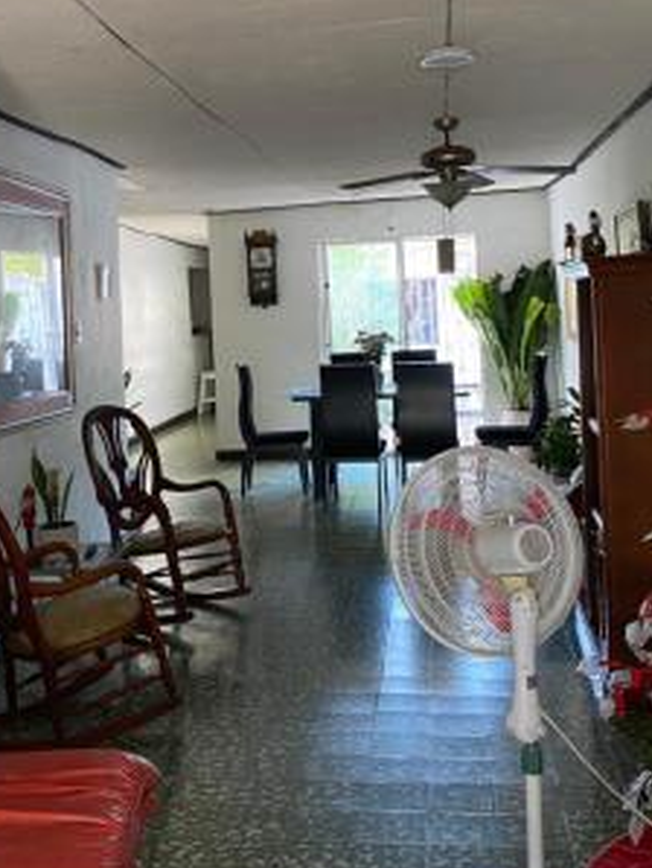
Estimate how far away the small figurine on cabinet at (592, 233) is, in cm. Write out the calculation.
Edge pixels: (593, 209), (593, 259)
True size ≈ 20.7 cm
Size in pixels = 259 − 209 = 50 px
Focal length ≈ 1000 px
Distance = focal length × true size / size in pixels = 1000 × 20.7 / 50 = 414.0 cm
